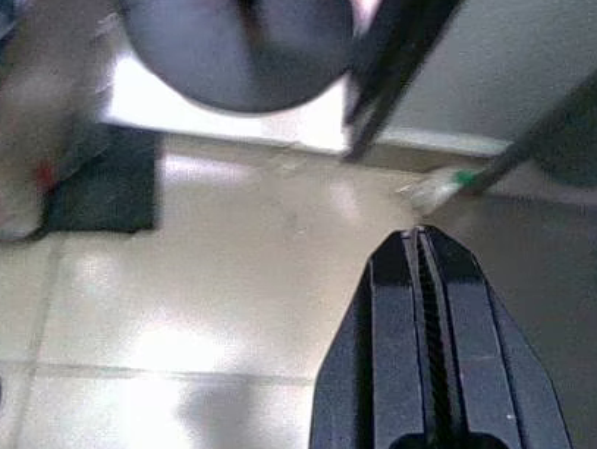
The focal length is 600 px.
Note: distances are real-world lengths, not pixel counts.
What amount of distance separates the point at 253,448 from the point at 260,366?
0.308 feet

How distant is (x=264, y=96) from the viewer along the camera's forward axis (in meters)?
0.83

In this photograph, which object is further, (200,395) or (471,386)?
(200,395)

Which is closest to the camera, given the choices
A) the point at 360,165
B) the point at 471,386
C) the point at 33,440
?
the point at 471,386

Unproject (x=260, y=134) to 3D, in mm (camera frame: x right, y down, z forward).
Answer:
(-51, -125, 815)

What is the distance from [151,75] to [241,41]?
13.2 cm

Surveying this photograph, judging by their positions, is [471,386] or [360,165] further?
[360,165]

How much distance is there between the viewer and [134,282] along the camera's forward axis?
0.75 metres

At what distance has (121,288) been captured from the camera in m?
0.74

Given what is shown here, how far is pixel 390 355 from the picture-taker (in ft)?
0.25

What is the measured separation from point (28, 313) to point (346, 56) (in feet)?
1.75

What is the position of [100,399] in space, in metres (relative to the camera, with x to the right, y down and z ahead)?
(-0.223, 0.198, 0.718)

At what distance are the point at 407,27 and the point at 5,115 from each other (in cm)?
38.9

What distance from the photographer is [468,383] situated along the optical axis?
72mm

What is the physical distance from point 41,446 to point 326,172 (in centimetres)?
48.0

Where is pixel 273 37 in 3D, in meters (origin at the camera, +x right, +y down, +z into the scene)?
(-0.035, -0.270, 0.839)

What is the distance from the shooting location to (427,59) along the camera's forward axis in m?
0.62

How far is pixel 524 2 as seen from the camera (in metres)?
0.52

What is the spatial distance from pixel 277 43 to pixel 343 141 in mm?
170

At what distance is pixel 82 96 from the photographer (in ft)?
2.45

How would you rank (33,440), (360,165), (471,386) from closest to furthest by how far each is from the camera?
(471,386)
(33,440)
(360,165)

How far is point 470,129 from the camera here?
75.6 centimetres
